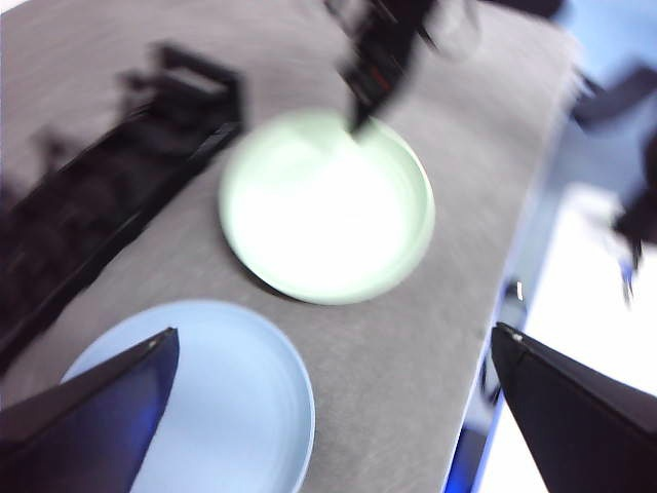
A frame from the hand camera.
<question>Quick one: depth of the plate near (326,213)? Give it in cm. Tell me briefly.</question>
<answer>The z-distance from the camera to the plate near (326,213) is 50.3 cm.</answer>
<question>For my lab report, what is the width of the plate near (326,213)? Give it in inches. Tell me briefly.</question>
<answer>The plate near (326,213) measures 9.4 in across.</answer>
